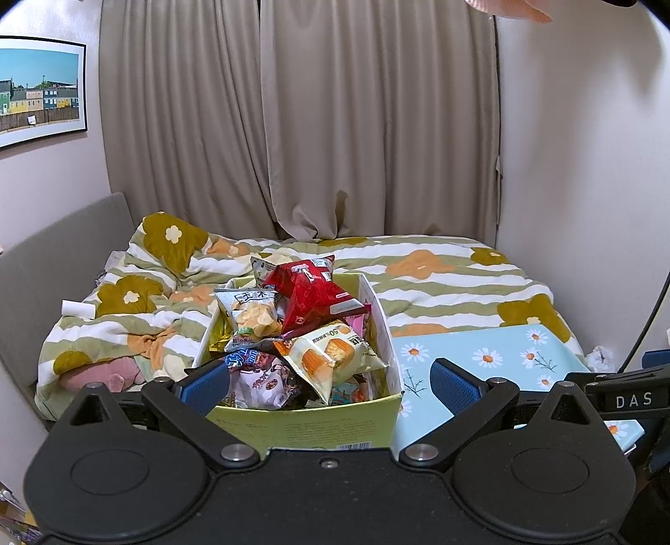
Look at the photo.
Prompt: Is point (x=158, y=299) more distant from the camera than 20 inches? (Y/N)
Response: Y.

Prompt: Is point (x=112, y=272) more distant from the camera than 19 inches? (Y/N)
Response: Y.

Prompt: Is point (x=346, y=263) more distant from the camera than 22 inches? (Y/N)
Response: Y.

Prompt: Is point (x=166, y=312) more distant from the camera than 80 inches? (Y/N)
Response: N.

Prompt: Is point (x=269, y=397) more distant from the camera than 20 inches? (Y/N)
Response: N.

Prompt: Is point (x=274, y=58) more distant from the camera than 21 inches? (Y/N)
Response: Y.

